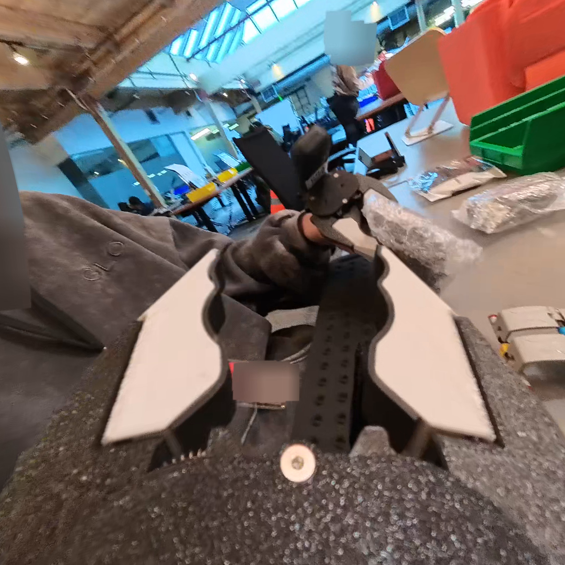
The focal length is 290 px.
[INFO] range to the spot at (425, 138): 41.2in.
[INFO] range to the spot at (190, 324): 3.5in.
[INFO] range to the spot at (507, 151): 19.2in.
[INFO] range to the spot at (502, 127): 23.4in.
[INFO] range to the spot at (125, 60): 185.0in.
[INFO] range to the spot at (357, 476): 1.9in.
